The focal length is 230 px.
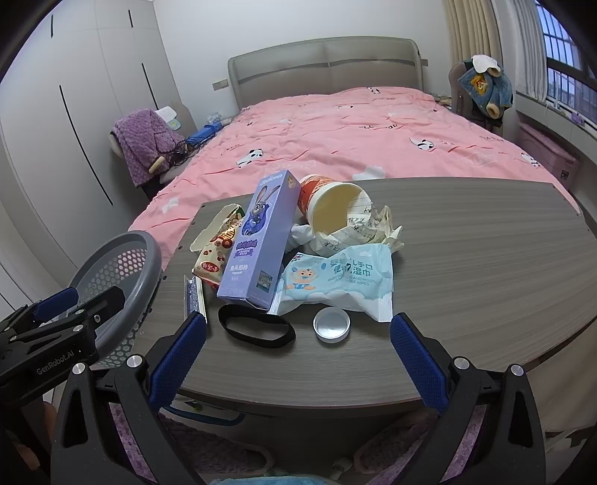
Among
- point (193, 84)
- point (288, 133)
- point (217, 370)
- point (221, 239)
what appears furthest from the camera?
point (193, 84)

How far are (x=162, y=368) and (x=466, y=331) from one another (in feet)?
0.72

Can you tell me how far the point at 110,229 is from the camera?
1.12 m

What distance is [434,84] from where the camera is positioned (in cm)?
163.8

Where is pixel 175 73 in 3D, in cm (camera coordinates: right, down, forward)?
(-136.4, -195.8, 169.3)

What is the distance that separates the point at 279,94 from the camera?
1.79 m

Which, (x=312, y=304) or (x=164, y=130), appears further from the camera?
(x=164, y=130)

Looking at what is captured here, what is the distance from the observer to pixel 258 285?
192 millimetres

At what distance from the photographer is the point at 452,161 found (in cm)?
47.7

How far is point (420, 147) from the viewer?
1.832 ft

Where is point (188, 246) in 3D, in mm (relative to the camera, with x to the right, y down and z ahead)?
(-165, -4, 315)

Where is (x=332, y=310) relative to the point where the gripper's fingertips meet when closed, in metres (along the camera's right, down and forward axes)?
(0.027, 0.015, 0.060)

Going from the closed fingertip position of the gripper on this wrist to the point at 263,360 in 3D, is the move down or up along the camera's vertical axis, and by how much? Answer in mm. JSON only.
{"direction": "down", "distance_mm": 59}

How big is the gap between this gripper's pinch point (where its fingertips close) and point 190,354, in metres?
0.07

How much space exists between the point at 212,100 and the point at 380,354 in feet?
8.81

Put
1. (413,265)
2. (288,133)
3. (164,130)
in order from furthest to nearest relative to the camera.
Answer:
(164,130) → (288,133) → (413,265)

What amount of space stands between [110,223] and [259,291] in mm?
1529

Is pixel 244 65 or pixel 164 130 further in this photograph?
pixel 244 65

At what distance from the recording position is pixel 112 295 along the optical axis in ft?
0.39

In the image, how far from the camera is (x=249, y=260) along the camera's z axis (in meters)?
0.20

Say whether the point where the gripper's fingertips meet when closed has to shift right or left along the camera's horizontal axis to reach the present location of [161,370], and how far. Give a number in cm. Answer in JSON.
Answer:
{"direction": "left", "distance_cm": 4.9}

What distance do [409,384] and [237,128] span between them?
4.609ft

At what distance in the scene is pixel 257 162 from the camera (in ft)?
2.13

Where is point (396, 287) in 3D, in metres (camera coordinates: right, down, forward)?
(0.094, 0.036, 0.204)

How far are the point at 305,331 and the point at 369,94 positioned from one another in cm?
193.2

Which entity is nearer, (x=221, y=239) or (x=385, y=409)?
(x=385, y=409)

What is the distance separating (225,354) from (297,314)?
3.04 inches
